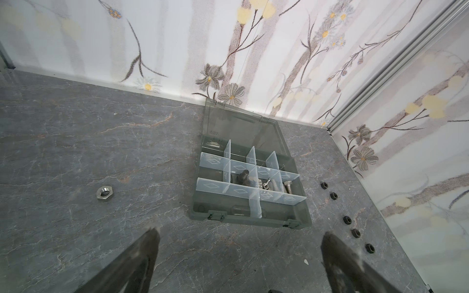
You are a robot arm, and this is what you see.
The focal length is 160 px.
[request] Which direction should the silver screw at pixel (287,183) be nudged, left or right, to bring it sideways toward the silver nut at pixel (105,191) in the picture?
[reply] left
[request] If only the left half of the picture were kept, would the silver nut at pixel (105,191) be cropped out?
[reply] no
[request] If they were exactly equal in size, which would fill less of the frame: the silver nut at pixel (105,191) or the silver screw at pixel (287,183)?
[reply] the silver screw
